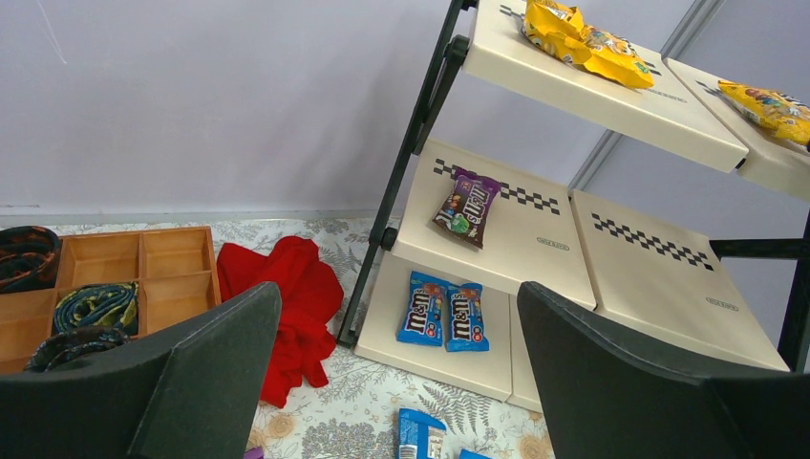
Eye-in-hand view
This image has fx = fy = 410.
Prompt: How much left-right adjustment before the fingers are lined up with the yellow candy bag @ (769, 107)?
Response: 0.339m to the right.

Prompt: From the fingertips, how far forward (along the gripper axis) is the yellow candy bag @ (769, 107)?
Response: ~0.252m.

